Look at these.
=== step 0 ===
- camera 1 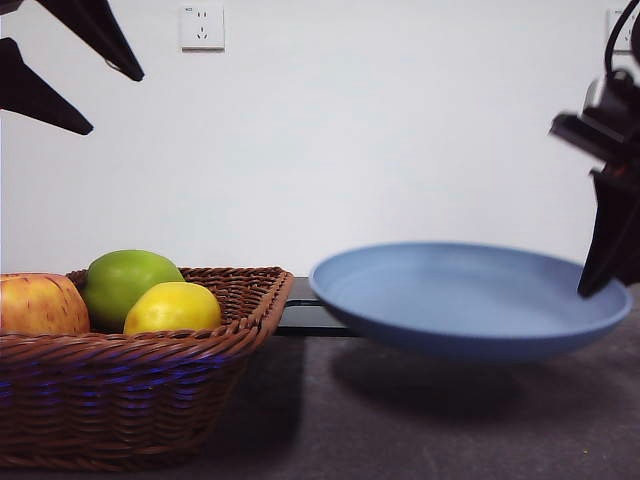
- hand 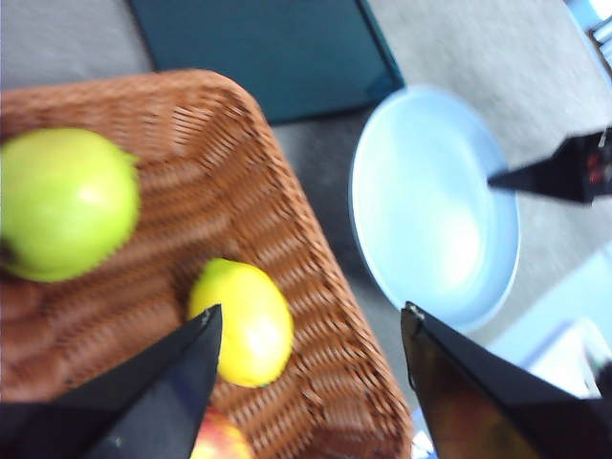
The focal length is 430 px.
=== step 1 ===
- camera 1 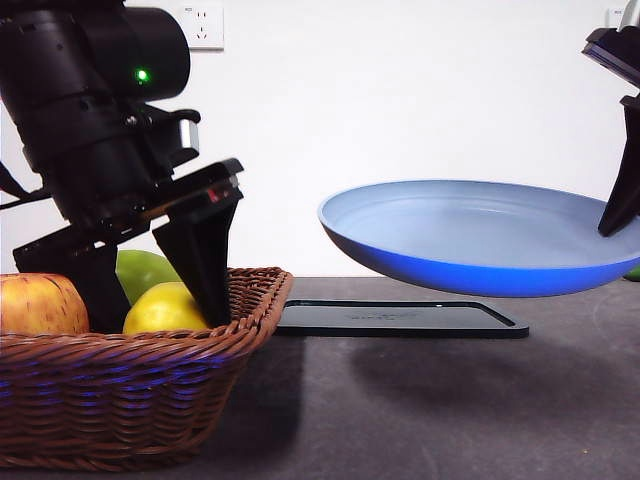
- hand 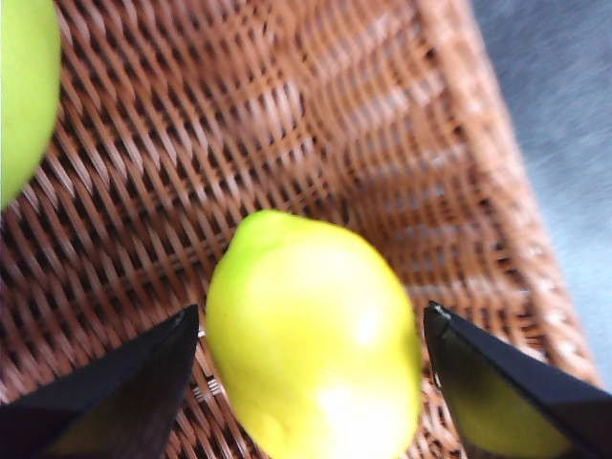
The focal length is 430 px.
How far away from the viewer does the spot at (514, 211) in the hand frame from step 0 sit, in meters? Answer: about 0.434 m
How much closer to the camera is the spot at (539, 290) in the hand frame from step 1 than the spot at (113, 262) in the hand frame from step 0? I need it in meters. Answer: 0.145 m
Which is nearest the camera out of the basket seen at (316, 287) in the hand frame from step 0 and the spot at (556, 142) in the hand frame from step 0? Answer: the basket seen at (316, 287) in the hand frame from step 0
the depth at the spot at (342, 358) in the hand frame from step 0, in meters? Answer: about 0.296 m
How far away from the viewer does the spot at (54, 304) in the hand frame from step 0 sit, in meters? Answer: about 0.248 m
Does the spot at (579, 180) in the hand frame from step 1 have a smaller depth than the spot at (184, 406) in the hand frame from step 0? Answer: no
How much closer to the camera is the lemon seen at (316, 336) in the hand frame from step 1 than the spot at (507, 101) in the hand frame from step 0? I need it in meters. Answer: 0.496 m
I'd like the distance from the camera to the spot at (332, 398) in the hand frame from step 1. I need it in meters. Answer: about 0.102 m
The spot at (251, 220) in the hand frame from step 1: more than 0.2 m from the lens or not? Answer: no
